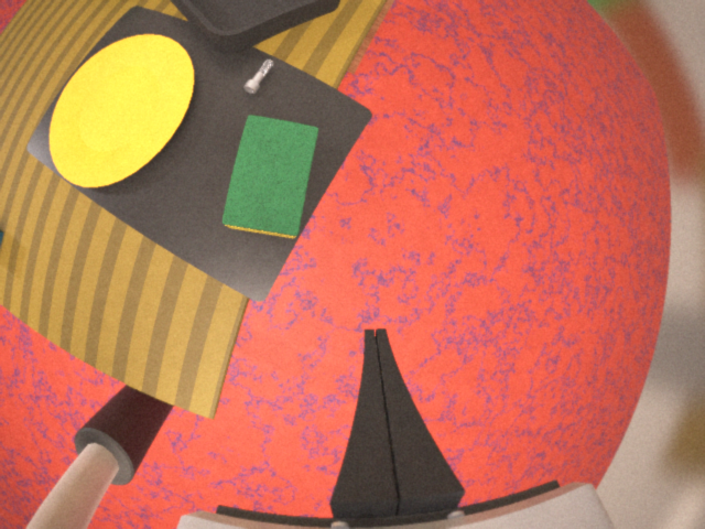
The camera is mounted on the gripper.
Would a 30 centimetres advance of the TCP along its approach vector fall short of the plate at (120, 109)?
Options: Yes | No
No

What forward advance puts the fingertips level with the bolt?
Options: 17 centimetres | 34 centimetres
17 centimetres

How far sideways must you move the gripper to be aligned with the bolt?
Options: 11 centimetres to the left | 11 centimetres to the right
11 centimetres to the left

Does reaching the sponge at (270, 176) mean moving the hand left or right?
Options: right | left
left

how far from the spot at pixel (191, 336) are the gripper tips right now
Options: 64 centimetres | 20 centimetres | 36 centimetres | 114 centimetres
20 centimetres

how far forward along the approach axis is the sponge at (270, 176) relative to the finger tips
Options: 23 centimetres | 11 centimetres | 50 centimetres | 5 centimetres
11 centimetres

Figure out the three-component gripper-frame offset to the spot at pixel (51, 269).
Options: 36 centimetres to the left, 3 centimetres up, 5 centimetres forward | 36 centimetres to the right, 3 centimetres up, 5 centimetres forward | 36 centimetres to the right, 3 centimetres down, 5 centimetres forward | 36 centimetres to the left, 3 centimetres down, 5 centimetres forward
36 centimetres to the left, 3 centimetres up, 5 centimetres forward

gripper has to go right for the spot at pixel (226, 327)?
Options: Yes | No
No

